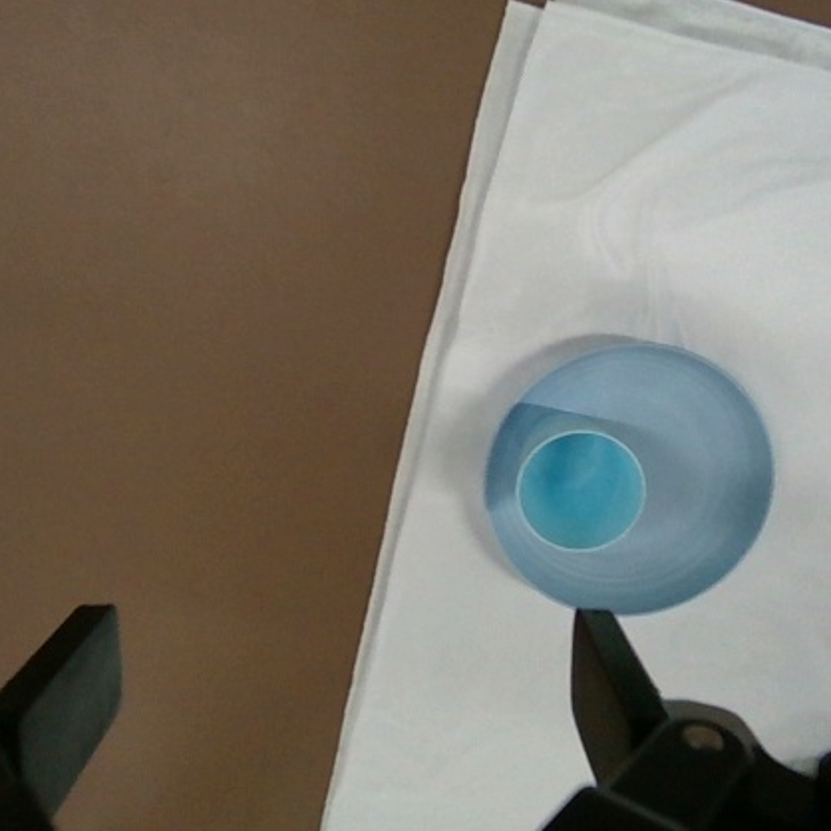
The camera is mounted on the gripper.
**Question:** What's the approach-axis offset to the cup located at (581, 484) from the fingertips? Tell me briefly.
**Answer:** Around 37.7 cm to go.

**Question:** How far to the left or right of where the gripper is pointing is the cup located at (581, 484)? Tell me briefly.
**Answer:** Best guess: 14.2 cm right.

**Question:** Guess how far the plate located at (710, 476) is from the lens. Tell me briefly.
**Answer:** The plate located at (710, 476) sits about 54.0 cm away.

